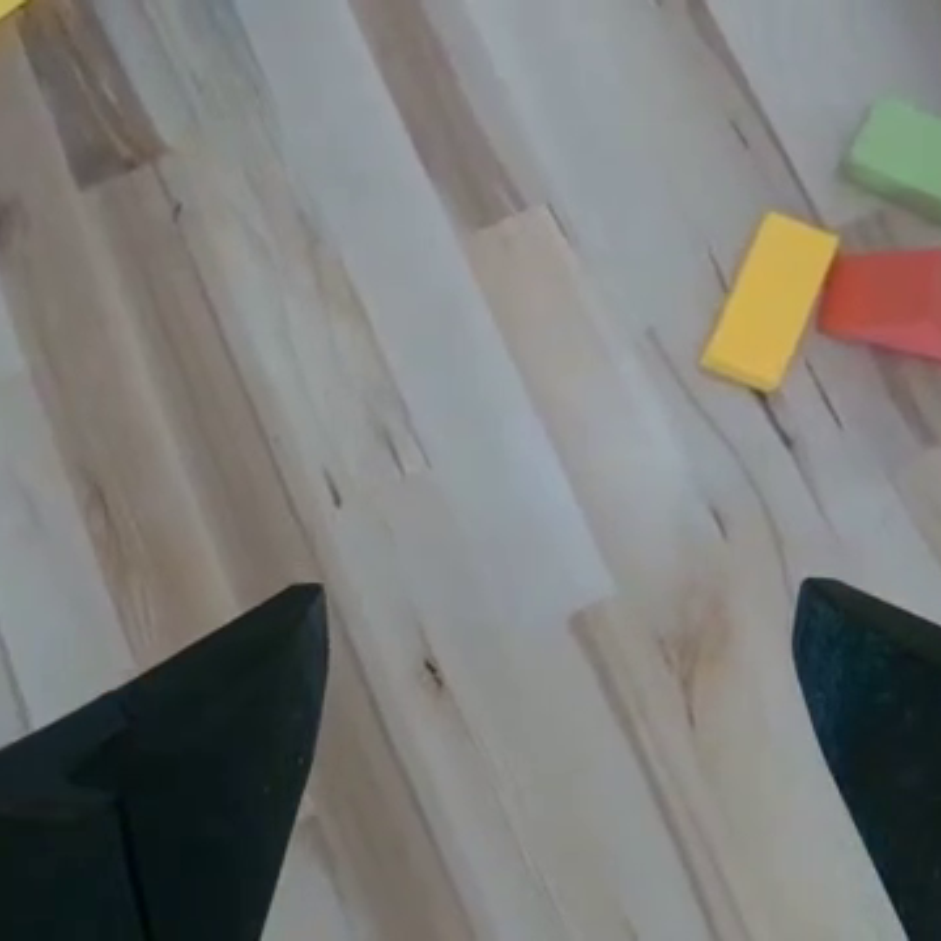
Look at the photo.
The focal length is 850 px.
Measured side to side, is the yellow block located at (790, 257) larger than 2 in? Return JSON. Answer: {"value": false}
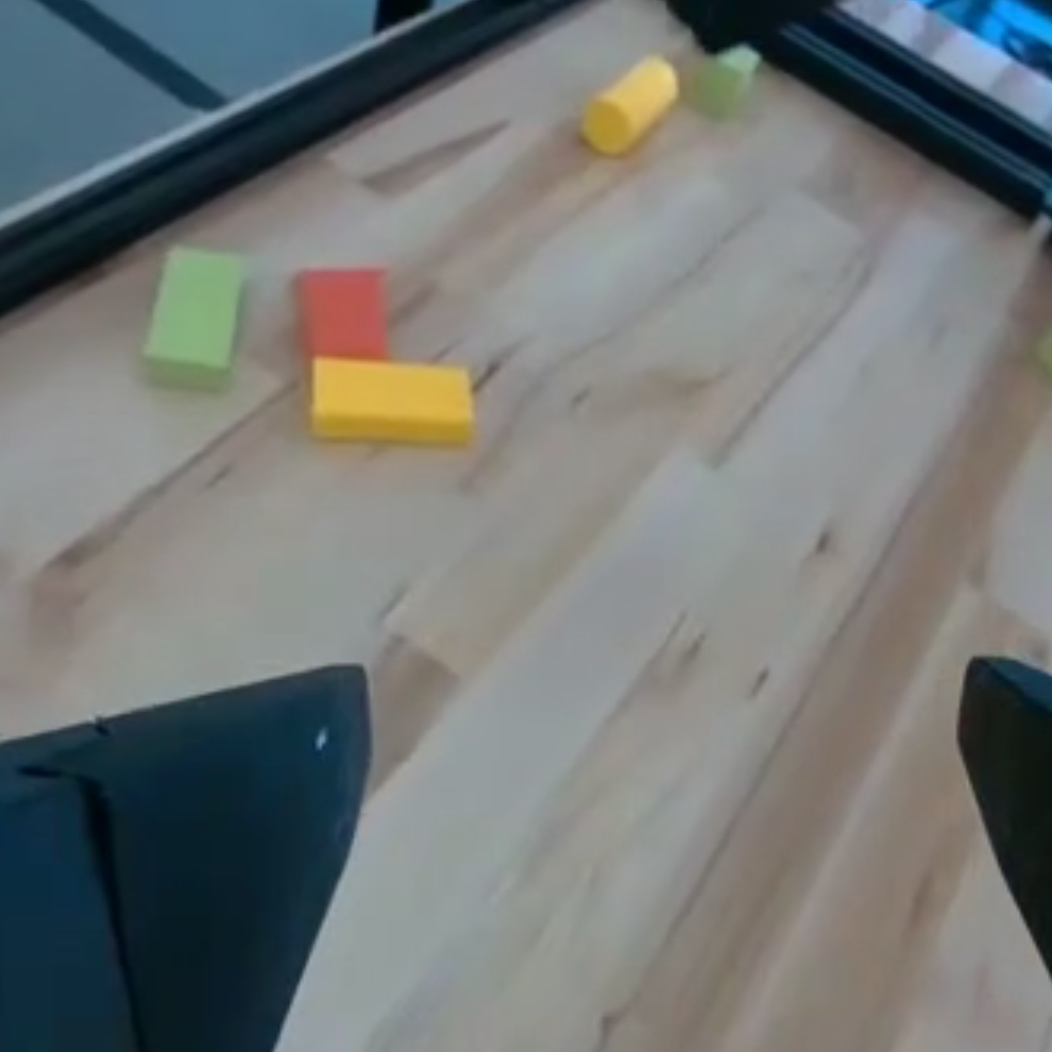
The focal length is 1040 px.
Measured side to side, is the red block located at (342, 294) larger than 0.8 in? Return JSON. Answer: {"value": true}
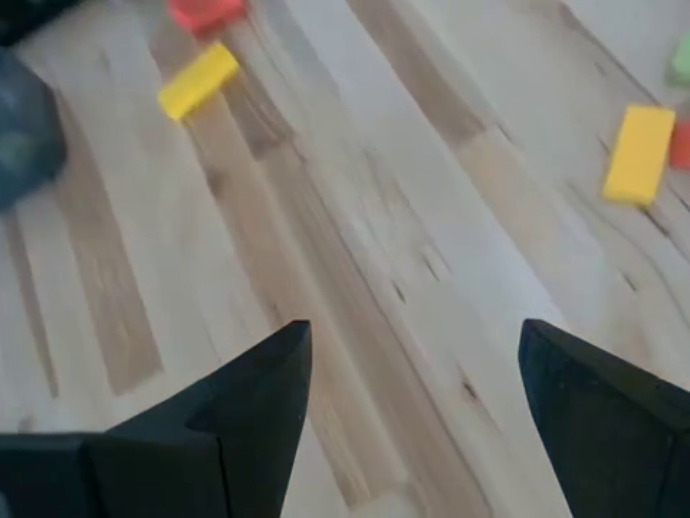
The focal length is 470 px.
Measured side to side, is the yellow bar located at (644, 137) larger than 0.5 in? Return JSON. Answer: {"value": true}
